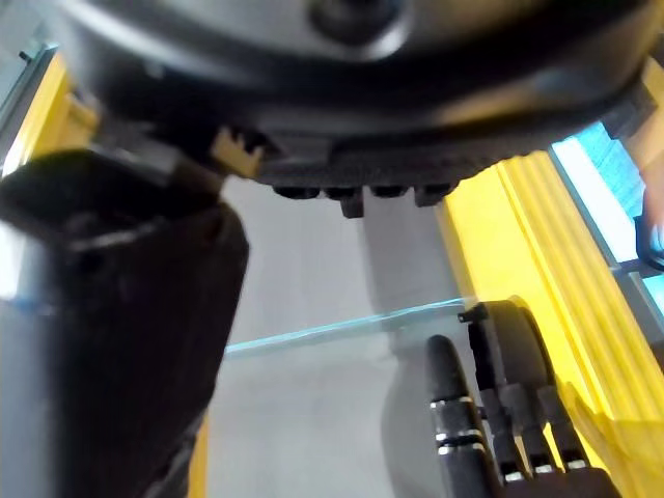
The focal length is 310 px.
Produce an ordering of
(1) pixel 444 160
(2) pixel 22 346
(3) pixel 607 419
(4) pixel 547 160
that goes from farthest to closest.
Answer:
(4) pixel 547 160
(3) pixel 607 419
(1) pixel 444 160
(2) pixel 22 346

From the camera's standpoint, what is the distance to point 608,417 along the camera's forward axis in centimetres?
20.4

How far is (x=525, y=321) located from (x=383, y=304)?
384mm

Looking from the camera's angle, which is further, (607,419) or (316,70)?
(607,419)

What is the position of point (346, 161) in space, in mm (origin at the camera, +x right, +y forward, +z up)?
(1, 62, 19)

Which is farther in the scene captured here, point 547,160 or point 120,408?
point 547,160

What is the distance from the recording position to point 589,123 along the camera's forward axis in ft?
0.189

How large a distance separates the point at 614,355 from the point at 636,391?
0.95 inches

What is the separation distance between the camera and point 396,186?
0.077 m

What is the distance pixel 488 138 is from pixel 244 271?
53mm

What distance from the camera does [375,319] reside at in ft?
2.003

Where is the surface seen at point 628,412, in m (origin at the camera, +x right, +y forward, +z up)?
(0.186, 0.198, -0.099)

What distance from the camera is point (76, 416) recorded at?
43mm

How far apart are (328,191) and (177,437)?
0.235 ft

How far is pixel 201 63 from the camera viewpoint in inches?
1.71

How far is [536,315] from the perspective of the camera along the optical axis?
241 millimetres

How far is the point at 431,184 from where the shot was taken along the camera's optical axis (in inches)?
3.04

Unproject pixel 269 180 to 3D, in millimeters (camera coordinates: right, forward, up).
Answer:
(-16, 70, 17)

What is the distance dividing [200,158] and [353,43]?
30 mm

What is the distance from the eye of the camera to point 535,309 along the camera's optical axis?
24.3cm

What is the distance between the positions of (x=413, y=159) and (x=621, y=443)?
0.256m

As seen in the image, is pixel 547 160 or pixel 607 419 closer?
pixel 607 419

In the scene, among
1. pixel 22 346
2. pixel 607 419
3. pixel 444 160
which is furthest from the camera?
pixel 607 419
